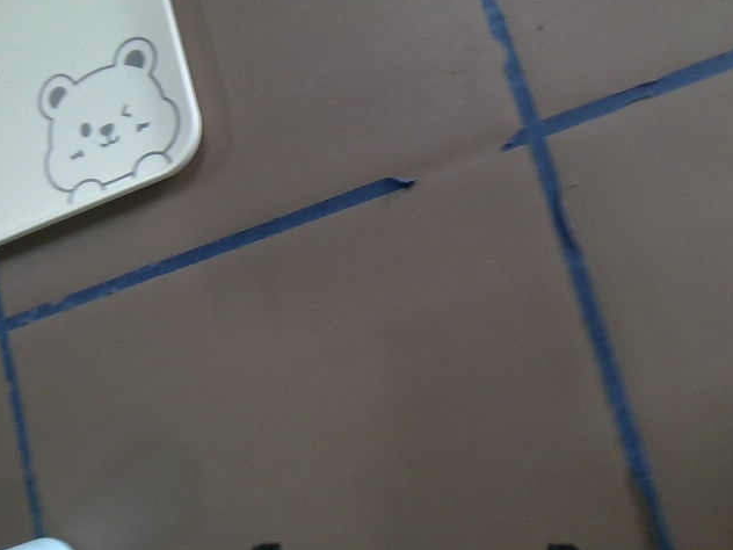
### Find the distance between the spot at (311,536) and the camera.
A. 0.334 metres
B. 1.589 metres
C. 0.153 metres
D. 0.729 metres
A.

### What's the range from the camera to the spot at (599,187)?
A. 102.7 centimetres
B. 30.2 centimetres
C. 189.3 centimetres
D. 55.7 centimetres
B.

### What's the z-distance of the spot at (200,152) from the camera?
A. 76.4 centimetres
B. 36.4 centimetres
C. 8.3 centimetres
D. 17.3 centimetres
B.

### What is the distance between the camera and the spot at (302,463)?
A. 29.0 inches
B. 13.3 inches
B.

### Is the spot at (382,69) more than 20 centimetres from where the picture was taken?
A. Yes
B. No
A.

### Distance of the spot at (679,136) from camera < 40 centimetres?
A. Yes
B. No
A.

